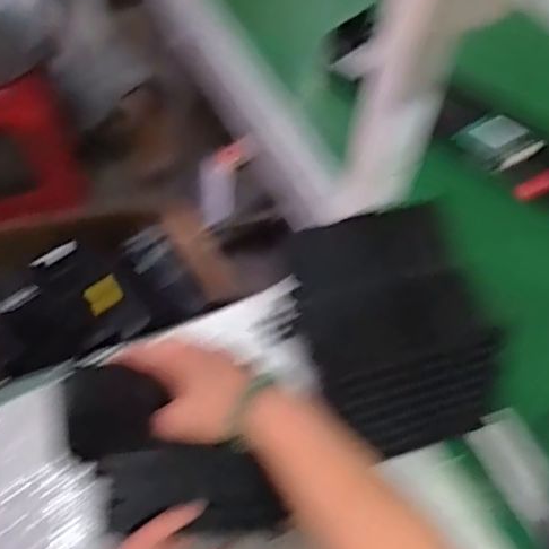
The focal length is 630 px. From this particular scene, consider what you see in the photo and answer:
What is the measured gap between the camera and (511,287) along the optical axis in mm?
857

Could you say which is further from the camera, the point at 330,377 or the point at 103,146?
the point at 103,146

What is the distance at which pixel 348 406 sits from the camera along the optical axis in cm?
55.7

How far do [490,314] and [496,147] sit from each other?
40.9cm

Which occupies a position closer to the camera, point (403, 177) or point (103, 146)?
point (403, 177)

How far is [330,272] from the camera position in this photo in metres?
0.62

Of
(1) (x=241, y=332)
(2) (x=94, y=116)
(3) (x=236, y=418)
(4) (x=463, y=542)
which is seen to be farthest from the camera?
(2) (x=94, y=116)

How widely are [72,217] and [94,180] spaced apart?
2.602 ft

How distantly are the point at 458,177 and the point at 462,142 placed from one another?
8.7 cm

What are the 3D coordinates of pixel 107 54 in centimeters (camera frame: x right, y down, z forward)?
(-48.0, -63.2, 181.0)

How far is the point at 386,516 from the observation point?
38.9cm

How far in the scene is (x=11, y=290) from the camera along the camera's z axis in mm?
1131

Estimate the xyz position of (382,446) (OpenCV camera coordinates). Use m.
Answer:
(0.099, 0.158, 0.577)

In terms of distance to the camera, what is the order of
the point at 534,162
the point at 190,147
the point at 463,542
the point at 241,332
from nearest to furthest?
the point at 463,542 → the point at 241,332 → the point at 534,162 → the point at 190,147

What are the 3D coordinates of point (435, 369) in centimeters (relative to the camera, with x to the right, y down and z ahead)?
(14.7, 8.7, 57.6)

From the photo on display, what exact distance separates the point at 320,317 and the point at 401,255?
100 millimetres

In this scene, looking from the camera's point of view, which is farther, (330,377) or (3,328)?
(3,328)

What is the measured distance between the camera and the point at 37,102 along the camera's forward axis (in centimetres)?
183.2

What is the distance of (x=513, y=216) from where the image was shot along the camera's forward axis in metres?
0.87

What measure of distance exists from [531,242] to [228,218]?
3.339 ft

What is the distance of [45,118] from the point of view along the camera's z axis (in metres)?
1.85

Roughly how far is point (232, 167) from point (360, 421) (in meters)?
1.21

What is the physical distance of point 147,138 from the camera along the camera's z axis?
77.58 inches
